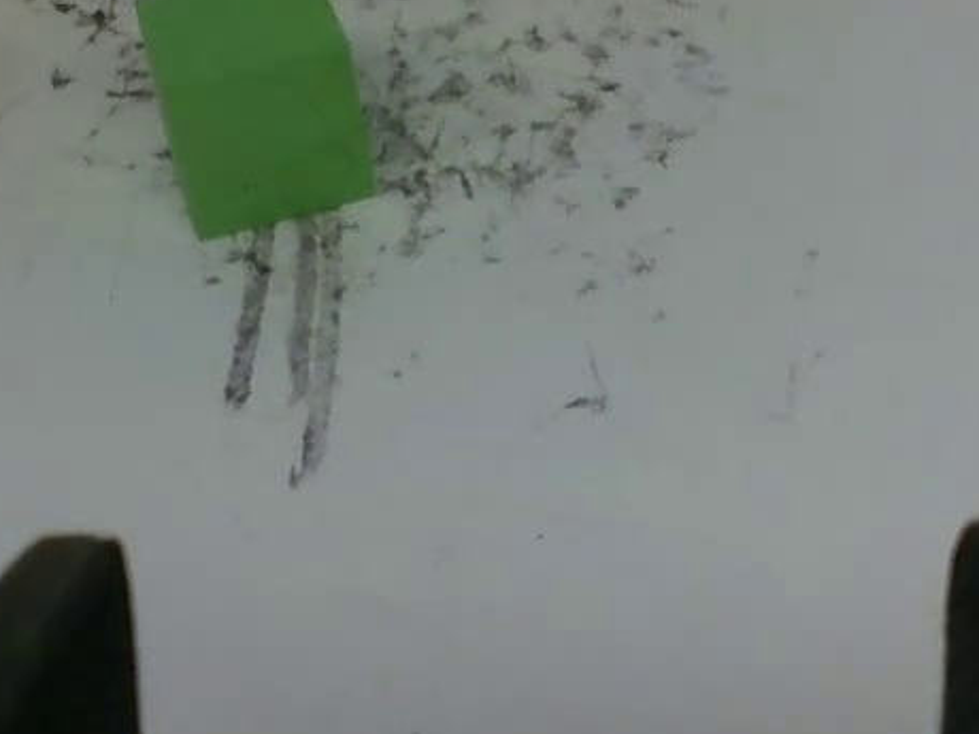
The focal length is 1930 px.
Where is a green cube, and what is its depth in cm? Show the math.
Location: (245, 37)
Endpoints: (165, 121), (353, 74)
Span in the image = sqrt((353 - 165)^2 + (121 - 74)^2) = 194 px
Physical span: about 3.4 cm
Distance from the camera = focal length * physical span / span in the image = 1930 * 3.4 / 194 = 33.8 cm
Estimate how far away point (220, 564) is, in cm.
29.6
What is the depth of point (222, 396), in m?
0.324
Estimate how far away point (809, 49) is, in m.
0.386
